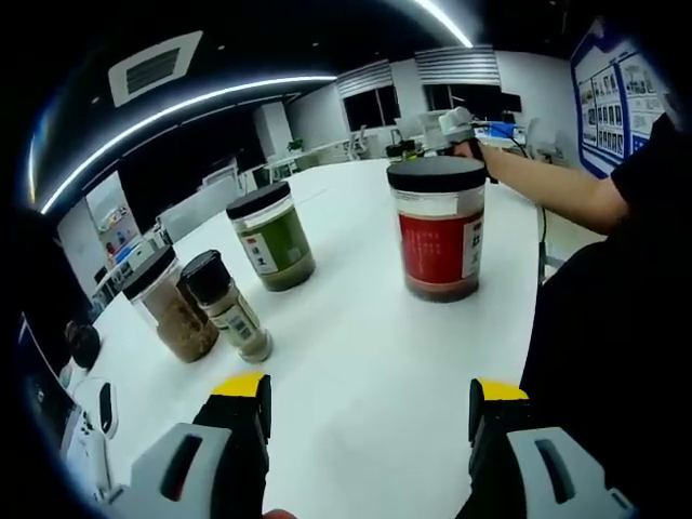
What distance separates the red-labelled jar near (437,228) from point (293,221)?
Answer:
Straight line: 16.7 cm.
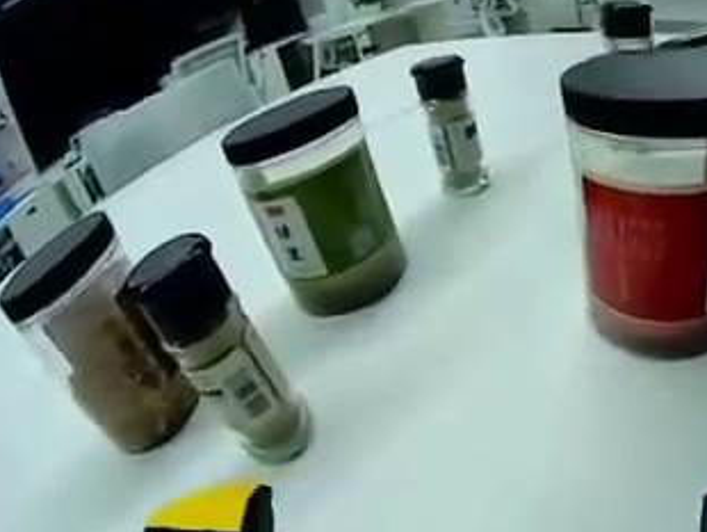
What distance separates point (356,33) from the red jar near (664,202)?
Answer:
Straight line: 435.0 cm.
